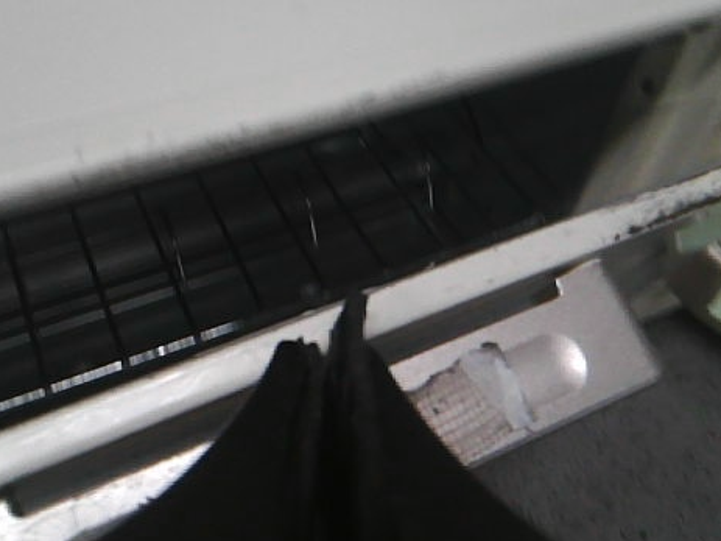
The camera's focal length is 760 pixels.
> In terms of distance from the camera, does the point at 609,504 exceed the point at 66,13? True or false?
true
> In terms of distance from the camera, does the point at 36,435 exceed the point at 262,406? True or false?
true
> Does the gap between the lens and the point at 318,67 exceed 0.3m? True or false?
false
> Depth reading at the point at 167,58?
0.148m
